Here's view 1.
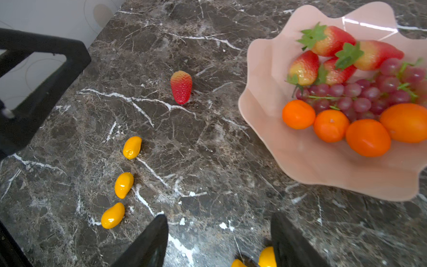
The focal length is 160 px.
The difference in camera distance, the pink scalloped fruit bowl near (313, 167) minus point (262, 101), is -1.8 inches.
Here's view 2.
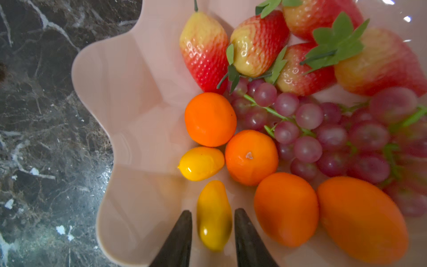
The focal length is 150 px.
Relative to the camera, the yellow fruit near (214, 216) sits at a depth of 3.4 inches.
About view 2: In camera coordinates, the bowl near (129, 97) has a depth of 4.3 inches.
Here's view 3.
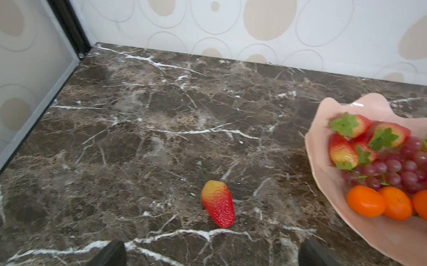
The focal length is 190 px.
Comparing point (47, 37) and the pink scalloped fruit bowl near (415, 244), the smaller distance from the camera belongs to the pink scalloped fruit bowl near (415, 244).
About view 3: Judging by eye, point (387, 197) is 10.6 inches from the camera.
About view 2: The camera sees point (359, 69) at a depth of 3.5 inches.
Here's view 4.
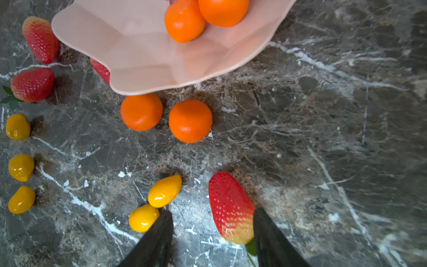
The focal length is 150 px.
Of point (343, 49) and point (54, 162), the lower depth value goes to point (343, 49).
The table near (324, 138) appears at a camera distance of 5.5 inches.
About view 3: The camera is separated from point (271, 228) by 10.5 inches.
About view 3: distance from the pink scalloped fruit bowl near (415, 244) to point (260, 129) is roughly 9.8 inches
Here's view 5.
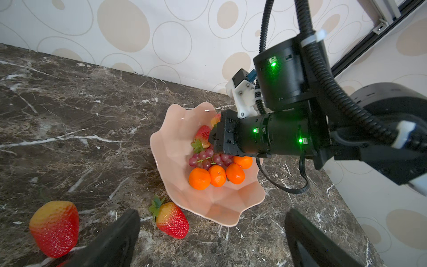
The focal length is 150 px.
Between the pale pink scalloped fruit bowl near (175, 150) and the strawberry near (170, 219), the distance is 5.0 inches.
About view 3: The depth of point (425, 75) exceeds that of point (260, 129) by 4.2 inches.
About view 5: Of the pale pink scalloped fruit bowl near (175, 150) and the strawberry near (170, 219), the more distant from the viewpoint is the pale pink scalloped fruit bowl.
